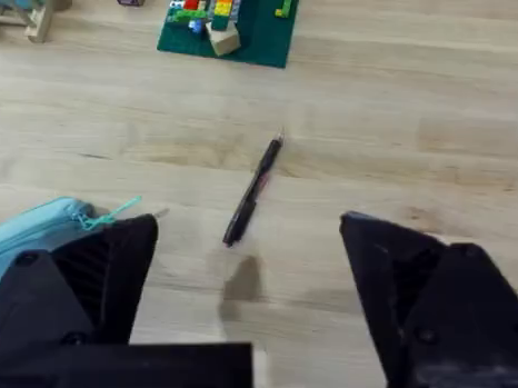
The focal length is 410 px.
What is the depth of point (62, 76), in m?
0.503
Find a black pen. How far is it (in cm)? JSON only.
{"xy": [252, 191], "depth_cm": 44.1}
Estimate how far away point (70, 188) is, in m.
0.461
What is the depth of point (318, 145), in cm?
45.8
